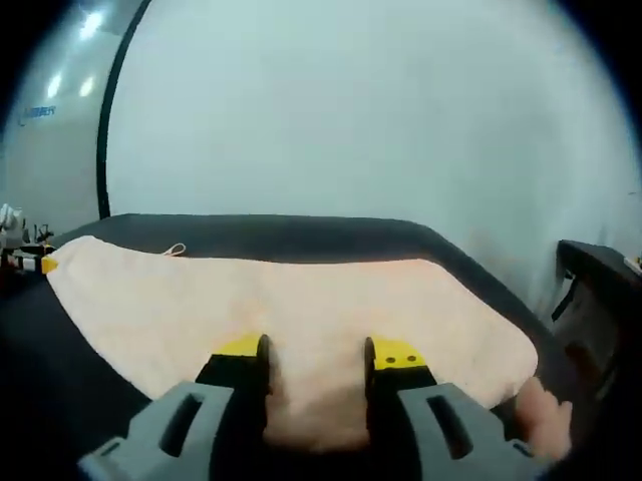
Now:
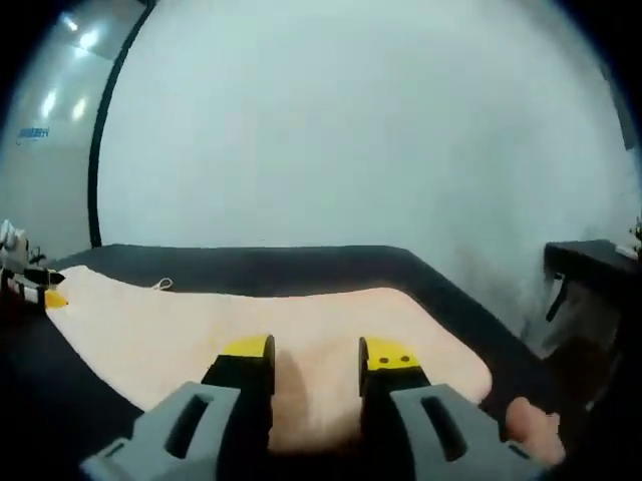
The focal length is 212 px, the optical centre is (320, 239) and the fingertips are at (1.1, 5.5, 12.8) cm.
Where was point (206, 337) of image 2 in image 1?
[221, 307]
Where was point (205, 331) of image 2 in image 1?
[220, 300]
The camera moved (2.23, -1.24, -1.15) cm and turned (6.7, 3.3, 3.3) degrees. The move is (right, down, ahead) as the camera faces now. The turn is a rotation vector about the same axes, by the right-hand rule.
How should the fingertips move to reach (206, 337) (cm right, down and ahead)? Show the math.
In image 1: (221, 307)
Lens distortion: too large to triangulate
Estimated depth ≈ 14.8 cm
Right of the camera ≈ -9.8 cm
Down from the camera ≈ 8.3 cm
From the fingertips = (right, down, depth) - fingertips = (-9.8, 8.3, 14.8) - (1.1, 5.5, 12.8) = (-10.9, 2.8, 2.0) cm
Is that point where the fingertips would close? no
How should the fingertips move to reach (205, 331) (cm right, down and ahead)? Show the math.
In image 1: (220, 300)
Lens distortion: too large to triangulate
Estimated depth ≈ 15.5 cm
Right of the camera ≈ -10.2 cm
Down from the camera ≈ 8.1 cm
From the fingertips = (right, down, depth) - fingertips = (-10.2, 8.1, 15.5) - (1.1, 5.5, 12.8) = (-11.3, 2.6, 2.7) cm
Is that point where the fingertips would close? no
